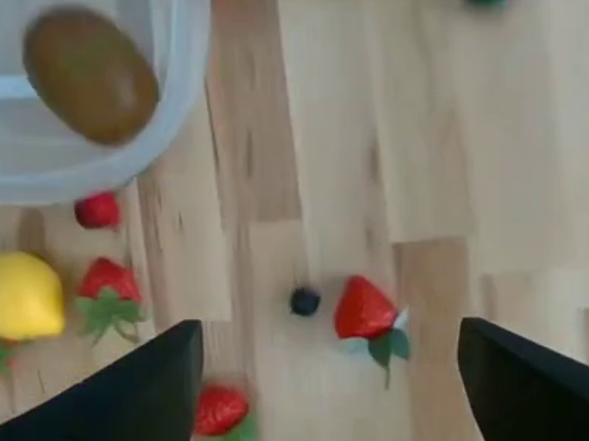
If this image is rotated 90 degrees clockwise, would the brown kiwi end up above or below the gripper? above
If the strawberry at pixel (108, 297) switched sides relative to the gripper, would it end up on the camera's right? yes
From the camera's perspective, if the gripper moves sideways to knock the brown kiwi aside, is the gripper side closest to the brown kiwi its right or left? left
